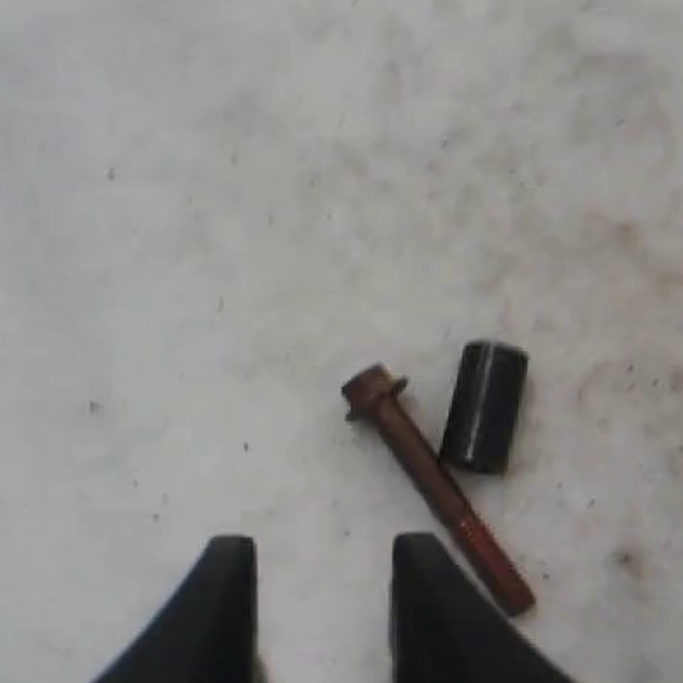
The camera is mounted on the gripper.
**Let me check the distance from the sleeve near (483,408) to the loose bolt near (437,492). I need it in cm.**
About 2.5 cm.

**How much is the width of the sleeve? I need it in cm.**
About 1.7 cm.

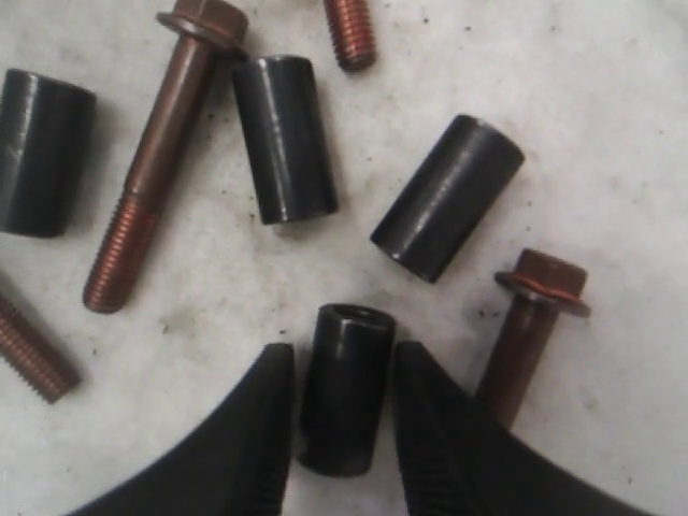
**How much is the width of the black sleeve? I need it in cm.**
About 1.7 cm.

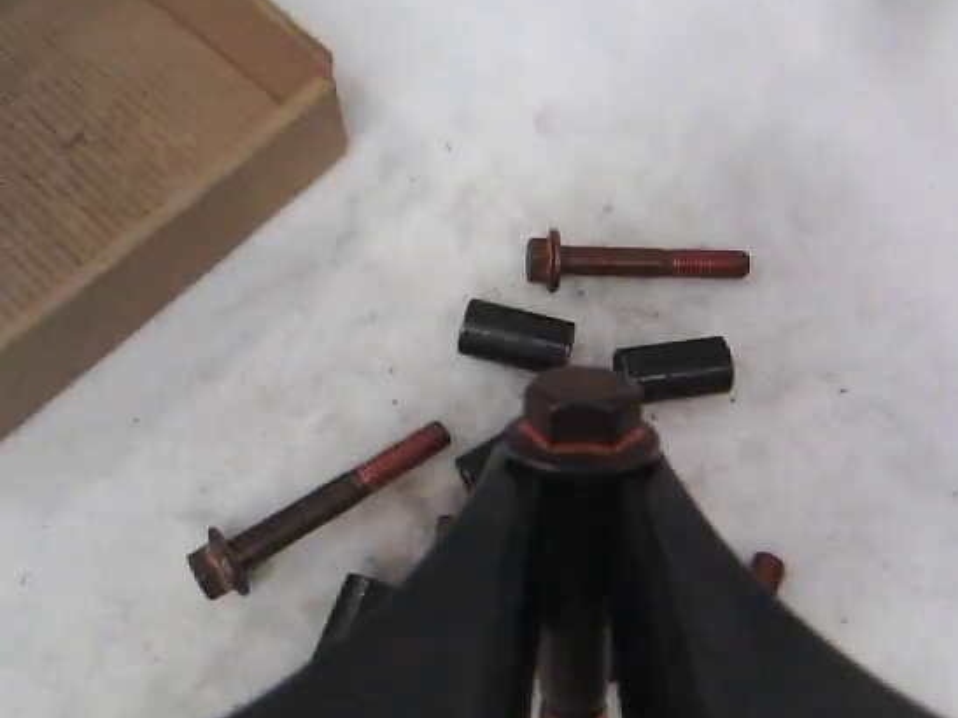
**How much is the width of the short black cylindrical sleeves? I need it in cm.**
About 1.8 cm.

